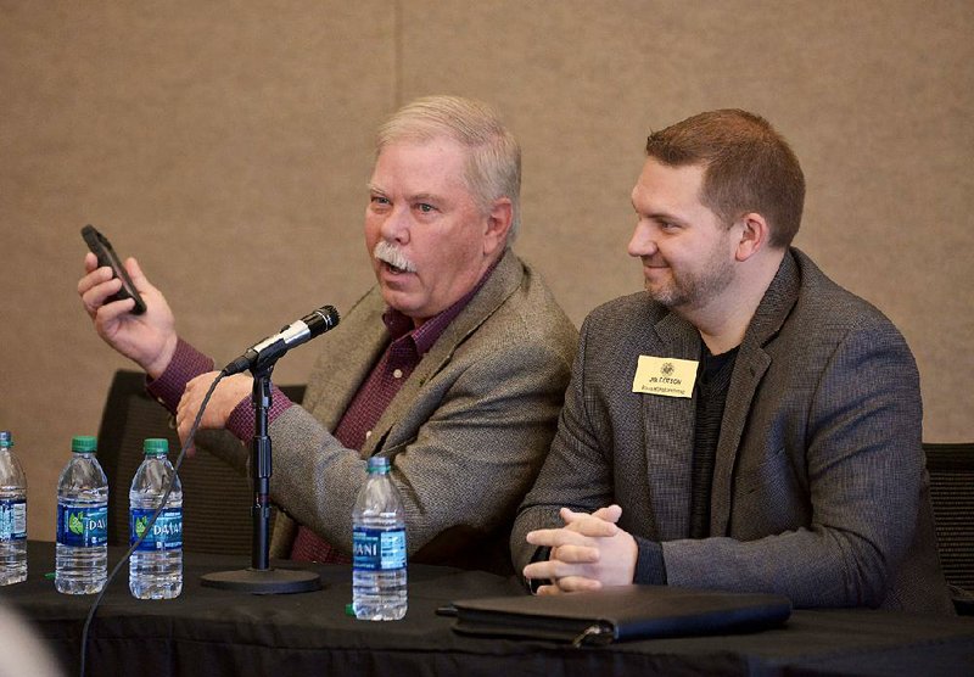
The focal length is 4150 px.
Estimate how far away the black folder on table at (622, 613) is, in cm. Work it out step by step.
Endpoints: (454, 626), (791, 603)
True size: about 38.9 cm
Size in the image = sqrt((791 - 454)^2 + (626 - 603)^2) = 338 px
Distance = focal length * true size / size in the image = 4150 * 38.9 / 338 = 477.6 cm
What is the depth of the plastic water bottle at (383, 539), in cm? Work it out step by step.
Endpoints: (379, 456), (378, 621)
True size: about 19.8 cm
Size in the image = sqrt((379 - 378)^2 + (621 - 456)^2) = 165 px
Distance = focal length * true size / size in the image = 4150 * 19.8 / 165 = 498.0 cm
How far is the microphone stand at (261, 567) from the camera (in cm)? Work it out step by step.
Endpoints: (267, 373), (211, 586)
True size: about 27.4 cm
Size in the image = sqrt((267 - 211)^2 + (586 - 373)^2) = 220 px
Distance = focal length * true size / size in the image = 4150 * 27.4 / 220 = 516.9 cm
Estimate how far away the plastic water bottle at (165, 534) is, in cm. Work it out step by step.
Endpoints: (155, 438), (155, 599)
True size: about 20.1 cm
Size in the image = 599 - 438 = 161 px
Distance = focal length * true size / size in the image = 4150 * 20.1 / 161 = 518.1 cm
